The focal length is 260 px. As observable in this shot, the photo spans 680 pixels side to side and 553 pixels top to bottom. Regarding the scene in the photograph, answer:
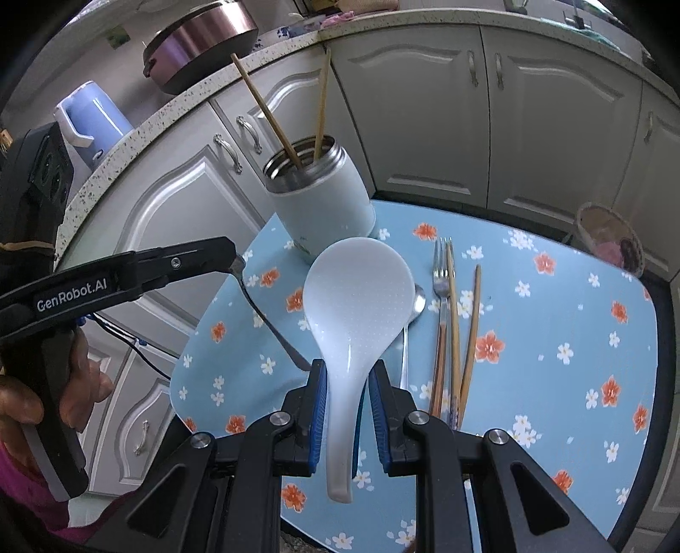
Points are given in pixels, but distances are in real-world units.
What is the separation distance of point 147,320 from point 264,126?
498mm

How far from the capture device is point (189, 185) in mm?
408

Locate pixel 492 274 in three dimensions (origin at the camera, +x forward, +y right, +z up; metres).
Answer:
(0.242, 0.158, 0.029)

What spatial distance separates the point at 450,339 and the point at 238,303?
0.877 ft

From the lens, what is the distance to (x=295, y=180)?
0.213 metres

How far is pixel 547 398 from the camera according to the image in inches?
6.63

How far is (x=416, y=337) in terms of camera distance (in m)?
0.240

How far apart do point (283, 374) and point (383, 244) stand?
0.191 m

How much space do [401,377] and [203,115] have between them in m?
0.558

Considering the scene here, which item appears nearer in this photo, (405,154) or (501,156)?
(501,156)

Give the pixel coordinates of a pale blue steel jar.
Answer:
(323, 203)

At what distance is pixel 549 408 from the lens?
163 mm

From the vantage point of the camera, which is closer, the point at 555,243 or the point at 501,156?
the point at 555,243

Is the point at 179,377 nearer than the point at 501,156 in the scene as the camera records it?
Yes

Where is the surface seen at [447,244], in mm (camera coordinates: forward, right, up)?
(260, 112, 62)

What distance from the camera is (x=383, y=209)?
1.098 feet

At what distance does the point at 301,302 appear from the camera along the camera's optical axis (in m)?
0.302

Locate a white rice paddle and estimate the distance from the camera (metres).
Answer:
(359, 297), 0.124 metres

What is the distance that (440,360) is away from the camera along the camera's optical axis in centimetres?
21.3
